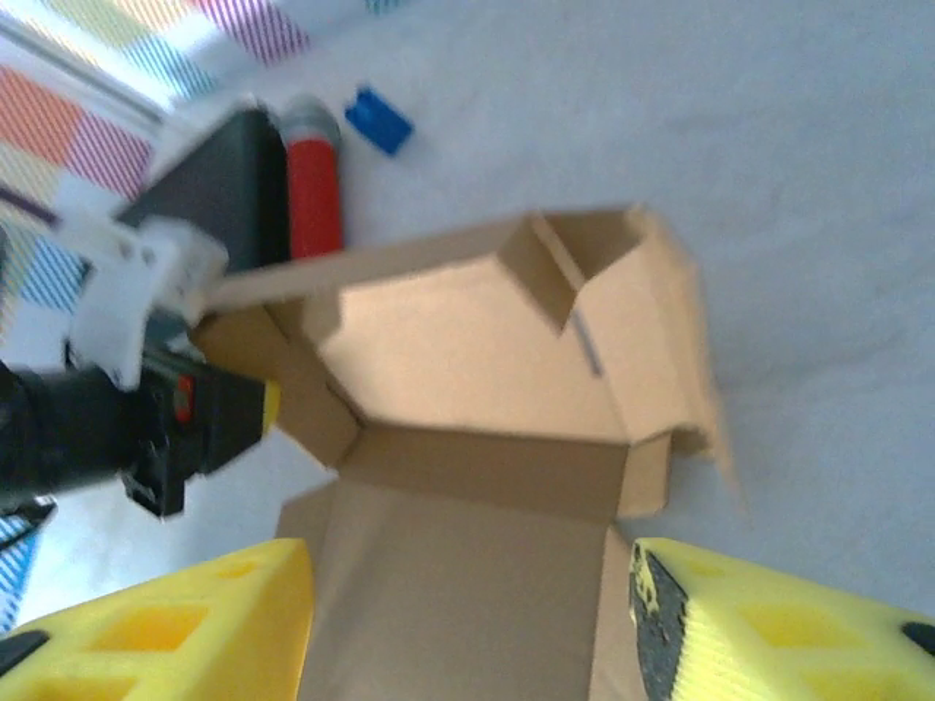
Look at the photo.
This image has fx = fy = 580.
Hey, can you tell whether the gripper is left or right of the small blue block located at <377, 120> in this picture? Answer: right
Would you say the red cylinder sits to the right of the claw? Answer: Nope
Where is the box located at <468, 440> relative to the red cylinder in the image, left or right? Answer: right
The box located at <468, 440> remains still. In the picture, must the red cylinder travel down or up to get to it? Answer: down
